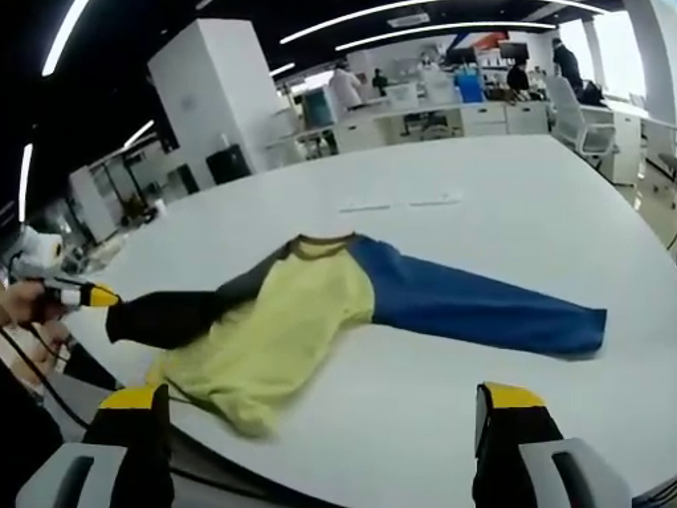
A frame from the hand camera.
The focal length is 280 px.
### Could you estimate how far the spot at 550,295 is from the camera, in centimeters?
29.1

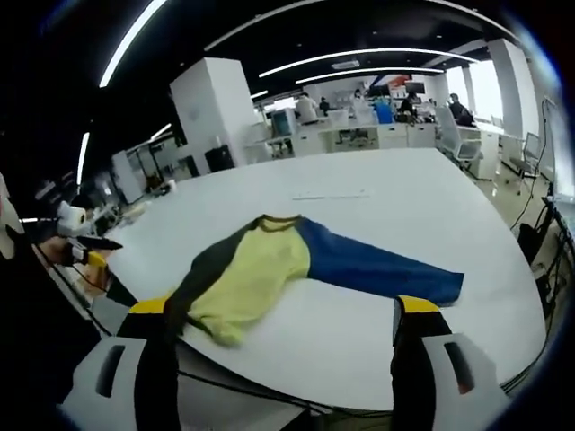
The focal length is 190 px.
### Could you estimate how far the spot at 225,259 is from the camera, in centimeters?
47.1

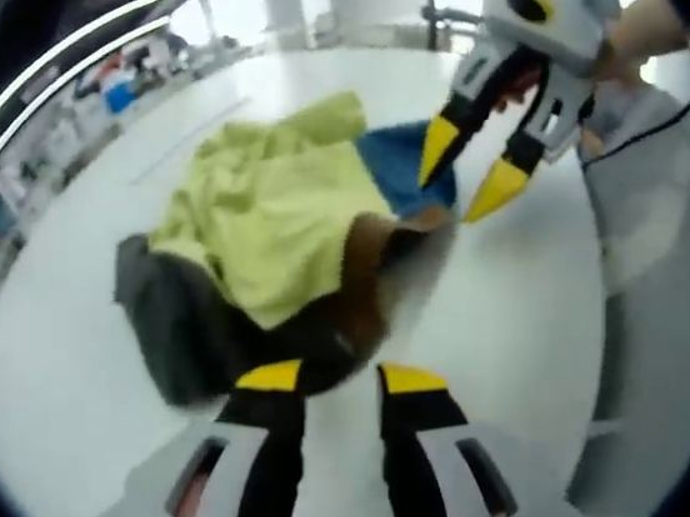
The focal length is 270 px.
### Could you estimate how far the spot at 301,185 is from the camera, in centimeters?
18.5

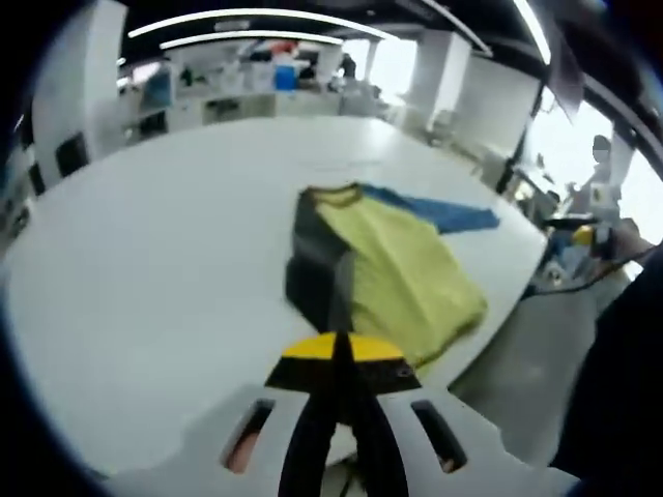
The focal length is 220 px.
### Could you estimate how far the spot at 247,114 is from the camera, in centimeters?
357.3

